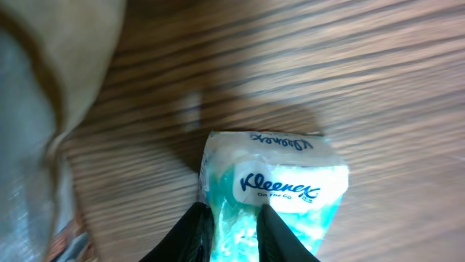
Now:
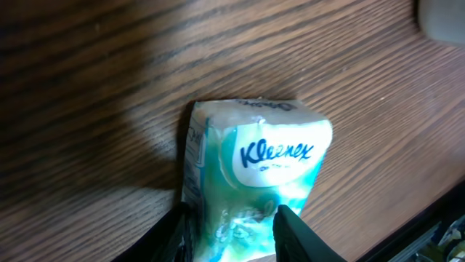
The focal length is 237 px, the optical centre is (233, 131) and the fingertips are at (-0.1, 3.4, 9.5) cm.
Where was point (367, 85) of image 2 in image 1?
[446, 141]
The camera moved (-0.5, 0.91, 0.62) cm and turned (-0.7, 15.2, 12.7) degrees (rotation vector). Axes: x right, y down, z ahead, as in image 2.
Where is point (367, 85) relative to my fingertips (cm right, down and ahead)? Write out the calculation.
In image 1: (446, 141)
Lens distortion: small
With the camera's turn undone = (446, 141) rotated by (0.7, -15.2, -12.7) degrees = (350, 104)
Parallax in y = 104 - 85 = 19 px
Pixels from centre = 104 - 131 = -27 px
Depth = (focal length * move down - pixels from centre * move ahead) / parallax = (237 * 0.91 - (-27) * 0.62) / 19 = (215.67 - (-16.74)) / 19 = 232.41 / 19 = 12.2 cm
Right of the camera = (x - centre x) * depth / focal length = (367 - 233) * 12.2 / 237 = 6.9 cm
Down from the camera = (y - centre y) * depth / focal length = (85 - 131) * 12.2 / 237 = -2.4 cm
Offset = (right, down, depth) - fingertips = (6.9, -2.4, 12.2) - (-0.1, 3.4, 9.5) = (7.0, -5.8, 2.7) cm
Between the fingers? no
